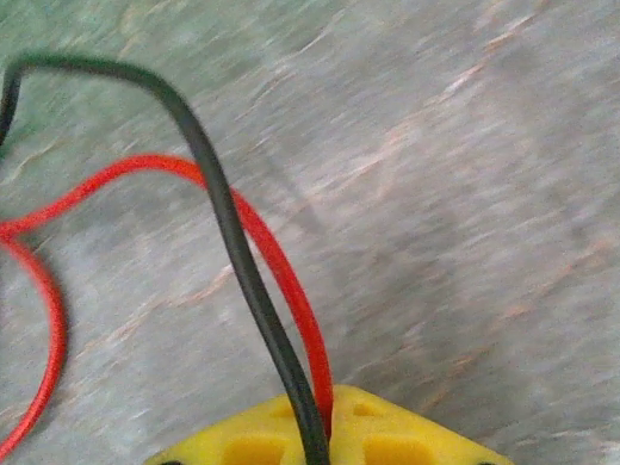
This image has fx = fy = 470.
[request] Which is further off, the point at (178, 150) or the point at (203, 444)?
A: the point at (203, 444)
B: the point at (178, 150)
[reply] B
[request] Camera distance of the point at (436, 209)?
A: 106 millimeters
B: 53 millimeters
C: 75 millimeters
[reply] A
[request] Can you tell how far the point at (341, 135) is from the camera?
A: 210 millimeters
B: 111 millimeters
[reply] B
